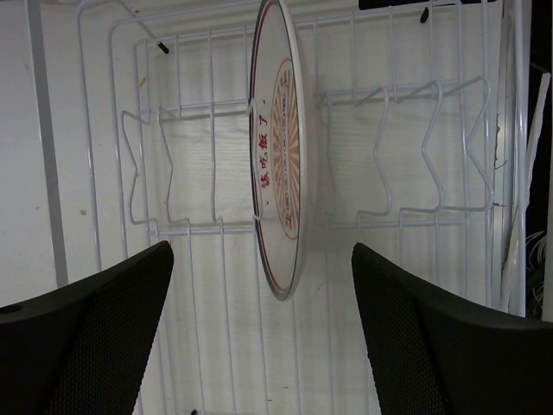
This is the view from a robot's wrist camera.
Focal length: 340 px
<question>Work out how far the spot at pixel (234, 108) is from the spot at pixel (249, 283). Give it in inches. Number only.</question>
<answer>6.4</answer>
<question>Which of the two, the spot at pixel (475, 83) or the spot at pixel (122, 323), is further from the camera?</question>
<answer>spot at pixel (475, 83)</answer>
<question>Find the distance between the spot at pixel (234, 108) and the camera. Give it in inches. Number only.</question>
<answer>12.2</answer>
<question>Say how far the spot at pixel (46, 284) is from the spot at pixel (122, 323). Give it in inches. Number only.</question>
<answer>13.1</answer>
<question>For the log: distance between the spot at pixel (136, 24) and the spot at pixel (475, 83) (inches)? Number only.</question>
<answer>12.2</answer>
